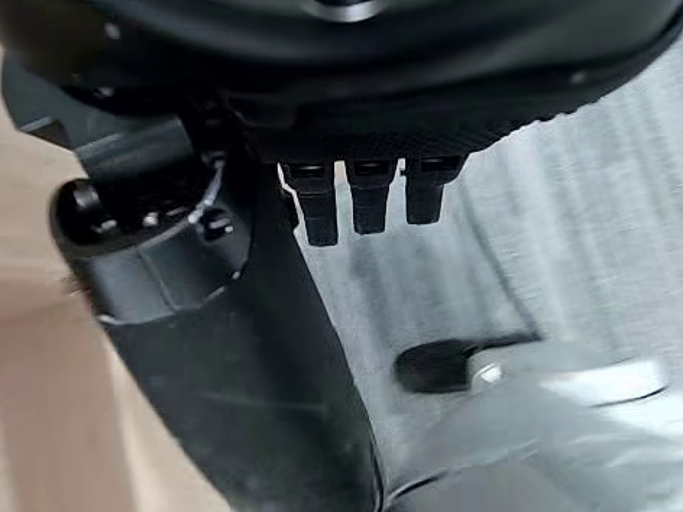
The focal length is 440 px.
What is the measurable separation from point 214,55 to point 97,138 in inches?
0.84

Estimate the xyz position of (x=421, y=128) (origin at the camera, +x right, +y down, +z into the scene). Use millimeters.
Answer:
(11, -18, 64)

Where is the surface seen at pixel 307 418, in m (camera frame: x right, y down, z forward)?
(-0.006, 0.029, 0.077)

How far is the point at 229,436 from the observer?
72mm

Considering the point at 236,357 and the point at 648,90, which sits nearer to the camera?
the point at 236,357

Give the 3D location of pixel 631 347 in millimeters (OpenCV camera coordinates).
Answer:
(327, 105, 501)

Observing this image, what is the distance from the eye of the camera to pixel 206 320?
0.062m

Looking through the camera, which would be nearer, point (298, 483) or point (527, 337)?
point (298, 483)

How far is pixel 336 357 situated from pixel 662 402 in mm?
209

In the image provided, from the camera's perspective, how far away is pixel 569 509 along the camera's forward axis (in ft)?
0.402

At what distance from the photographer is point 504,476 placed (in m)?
0.137

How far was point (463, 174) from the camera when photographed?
554mm

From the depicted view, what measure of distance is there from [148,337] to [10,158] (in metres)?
0.215

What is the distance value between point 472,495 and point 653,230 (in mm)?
500

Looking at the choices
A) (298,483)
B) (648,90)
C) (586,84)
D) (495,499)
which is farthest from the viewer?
(648,90)

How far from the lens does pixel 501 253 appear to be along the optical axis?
53.6 centimetres

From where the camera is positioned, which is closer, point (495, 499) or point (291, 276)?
point (291, 276)

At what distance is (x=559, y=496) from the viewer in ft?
0.416

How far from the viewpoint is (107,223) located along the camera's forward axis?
0.198 ft

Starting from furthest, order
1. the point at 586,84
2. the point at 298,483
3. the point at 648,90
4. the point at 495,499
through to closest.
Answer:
the point at 648,90 → the point at 495,499 → the point at 298,483 → the point at 586,84

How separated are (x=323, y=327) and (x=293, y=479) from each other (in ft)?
0.097

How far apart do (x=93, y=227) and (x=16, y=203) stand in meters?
0.246

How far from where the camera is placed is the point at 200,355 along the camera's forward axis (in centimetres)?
6.4
